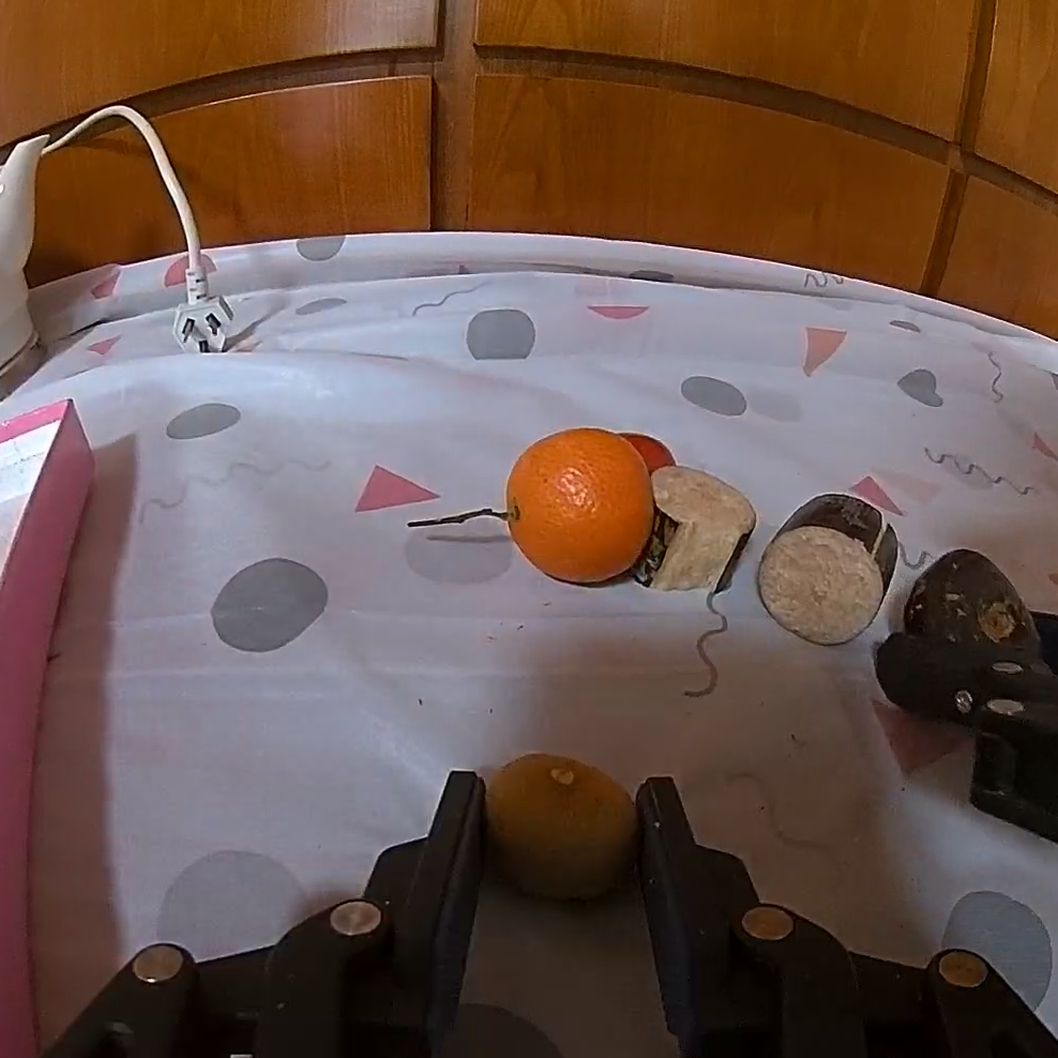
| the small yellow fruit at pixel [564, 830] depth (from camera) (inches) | 4.1 |
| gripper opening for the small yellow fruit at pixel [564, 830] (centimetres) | 2.6 |
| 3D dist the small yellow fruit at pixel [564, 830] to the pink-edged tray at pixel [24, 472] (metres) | 0.235 |
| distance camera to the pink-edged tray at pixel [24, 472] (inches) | 7.2 |
